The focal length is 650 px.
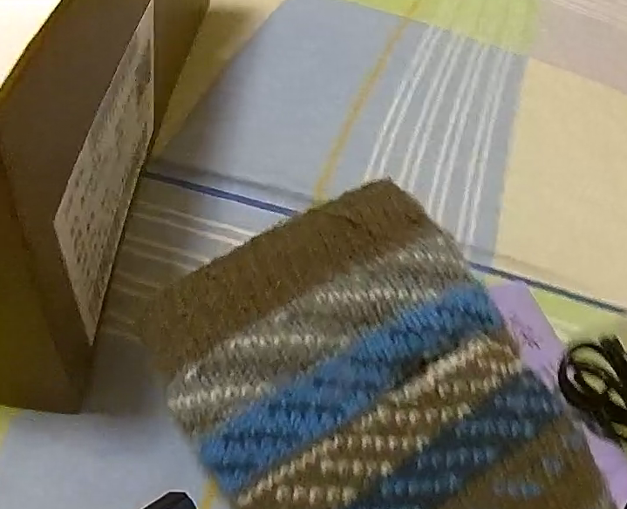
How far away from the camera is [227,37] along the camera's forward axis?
0.329m

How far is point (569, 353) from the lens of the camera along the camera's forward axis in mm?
184

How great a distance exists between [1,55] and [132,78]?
0.501ft

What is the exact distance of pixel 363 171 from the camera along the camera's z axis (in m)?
0.277

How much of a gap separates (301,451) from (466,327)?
5.4 centimetres

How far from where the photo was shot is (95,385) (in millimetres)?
200

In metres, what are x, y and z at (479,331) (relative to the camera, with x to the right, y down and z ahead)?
(0.044, 0.020, 0.167)

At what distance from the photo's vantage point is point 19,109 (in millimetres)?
116

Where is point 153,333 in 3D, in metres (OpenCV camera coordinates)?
(-0.042, 0.019, 0.164)

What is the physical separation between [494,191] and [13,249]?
21.0 centimetres

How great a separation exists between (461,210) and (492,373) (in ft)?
0.398

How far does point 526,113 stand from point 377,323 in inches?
8.11

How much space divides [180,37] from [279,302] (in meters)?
0.164

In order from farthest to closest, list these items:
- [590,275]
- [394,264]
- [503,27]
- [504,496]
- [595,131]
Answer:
[503,27], [595,131], [590,275], [394,264], [504,496]

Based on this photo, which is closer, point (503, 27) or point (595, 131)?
point (595, 131)

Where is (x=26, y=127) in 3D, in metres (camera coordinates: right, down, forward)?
(-0.058, -0.027, 0.121)

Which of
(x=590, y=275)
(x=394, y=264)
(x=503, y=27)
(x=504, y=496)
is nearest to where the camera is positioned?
(x=504, y=496)

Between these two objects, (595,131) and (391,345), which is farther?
(595,131)

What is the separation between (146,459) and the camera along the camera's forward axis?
0.186 meters

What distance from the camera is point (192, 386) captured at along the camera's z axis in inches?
6.15

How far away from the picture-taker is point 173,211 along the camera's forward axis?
9.84 inches

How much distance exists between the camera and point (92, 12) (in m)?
0.148

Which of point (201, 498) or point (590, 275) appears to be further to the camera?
point (590, 275)
